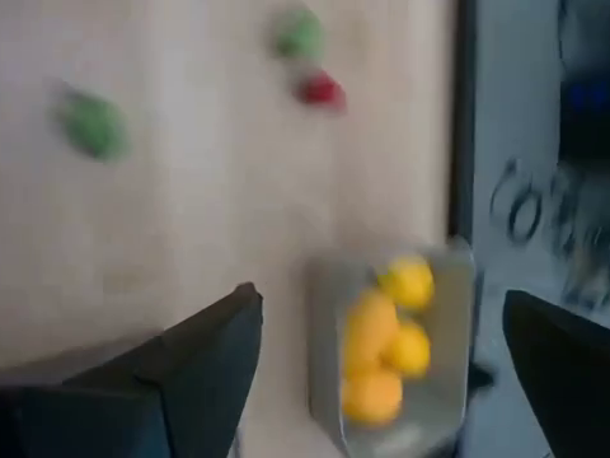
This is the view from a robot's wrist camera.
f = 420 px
With depth held fixed, what translation aligns the gripper with the pale grey basket at <425, 428>? Answer in a sentence. Slide 2.5 inches right and 10.7 inches down.
How far to the side of the end effector does the yellow lemon at <407, 280> lie? Tell me briefly. Roughly 1.6 inches right.
How far past the fingertips, in the pointing direction, is the yellow lemon at <407, 280>? Tell me briefly. Around 9.4 inches to go.
I need the distance from the fingertips to the fruit at <370, 388>. Tell me briefly. 11.0 inches from the fingertips.
